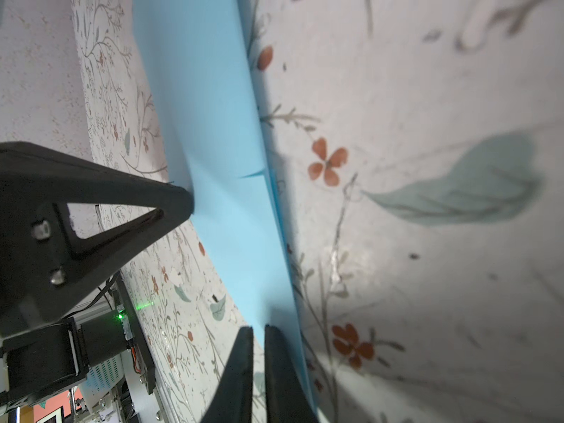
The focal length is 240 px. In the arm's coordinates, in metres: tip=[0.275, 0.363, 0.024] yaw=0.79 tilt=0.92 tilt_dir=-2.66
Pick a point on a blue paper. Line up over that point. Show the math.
Blue paper: pixel (188, 34)
Spot straight below the gripper: (271, 332)
Gap right in the picture ≈ -0.046 m
Gap up in the picture ≈ 0.116 m
Picture right, in the arm's axes = (cos(yaw), sin(yaw)) = (cos(0.79), sin(0.79)) = (0.704, 0.710)
Picture up, in the arm's axes = (-sin(yaw), cos(yaw)) = (-0.710, 0.704)
Move = gap right × picture right + gap up × picture up = -0.046 × (0.704, 0.710) + 0.116 × (-0.710, 0.704) = (-0.115, 0.049) m
Target = tip + move = (0.275, 0.363) + (-0.115, 0.049) = (0.160, 0.412) m
Length of the move = √((-0.115)² + 0.049²) = 0.125 m
Lined up to begin with (within 0.02 m)? 0.125 ≥ 0.02, so no
